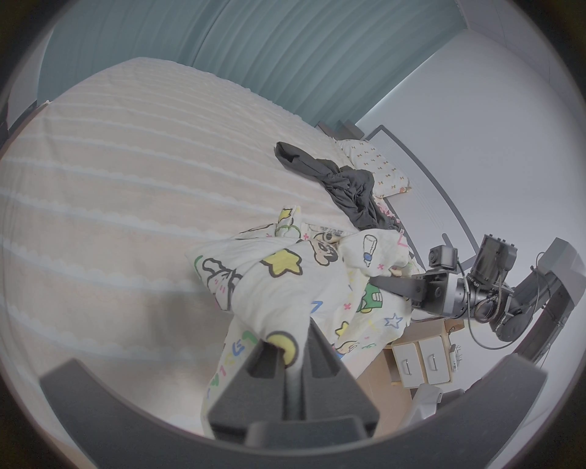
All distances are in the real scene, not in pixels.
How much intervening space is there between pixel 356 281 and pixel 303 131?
990 mm

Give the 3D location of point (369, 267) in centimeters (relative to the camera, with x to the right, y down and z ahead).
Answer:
(8.6, 3.7, 16.5)

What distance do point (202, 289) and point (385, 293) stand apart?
221 mm

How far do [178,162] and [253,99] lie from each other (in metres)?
0.792

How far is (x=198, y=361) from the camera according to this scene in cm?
12.1

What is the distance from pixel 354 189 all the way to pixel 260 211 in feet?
1.240

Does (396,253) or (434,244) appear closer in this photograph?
(396,253)

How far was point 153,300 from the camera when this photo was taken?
0.413ft

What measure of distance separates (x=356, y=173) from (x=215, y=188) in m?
0.478

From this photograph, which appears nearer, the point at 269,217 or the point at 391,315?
the point at 391,315

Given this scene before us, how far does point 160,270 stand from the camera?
0.481 ft

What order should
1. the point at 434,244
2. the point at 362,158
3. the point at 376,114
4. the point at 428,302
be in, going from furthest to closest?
1. the point at 376,114
2. the point at 362,158
3. the point at 434,244
4. the point at 428,302

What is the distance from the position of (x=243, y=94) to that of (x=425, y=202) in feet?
4.759

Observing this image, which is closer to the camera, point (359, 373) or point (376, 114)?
point (359, 373)

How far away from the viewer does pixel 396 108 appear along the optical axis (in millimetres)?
1156

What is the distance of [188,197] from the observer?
223 millimetres

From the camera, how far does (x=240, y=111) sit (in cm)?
51.6

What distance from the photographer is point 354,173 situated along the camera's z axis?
1.718 feet

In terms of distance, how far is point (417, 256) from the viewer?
1003mm

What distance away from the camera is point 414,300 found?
6.23 inches

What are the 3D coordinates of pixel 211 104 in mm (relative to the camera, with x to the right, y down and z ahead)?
(-286, -463, 425)

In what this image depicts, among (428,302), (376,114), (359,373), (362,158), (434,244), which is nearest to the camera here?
(428,302)

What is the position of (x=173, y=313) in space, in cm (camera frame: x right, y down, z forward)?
(-12.7, 8.5, 13.4)
